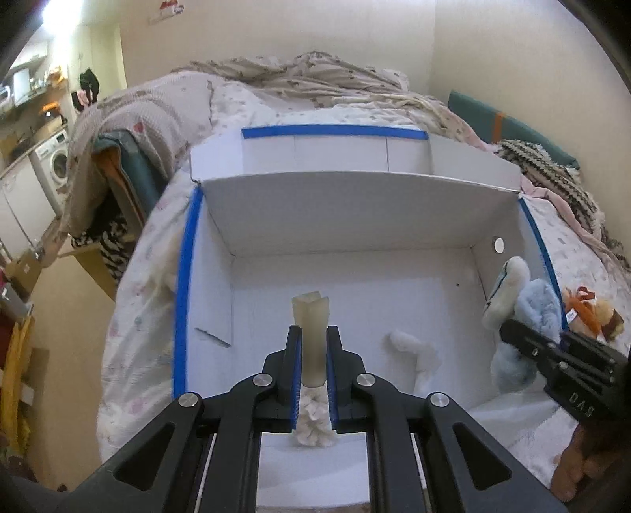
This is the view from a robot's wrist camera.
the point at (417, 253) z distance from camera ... 0.292 metres.
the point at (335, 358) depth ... 0.094 metres.
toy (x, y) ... (520, 307)
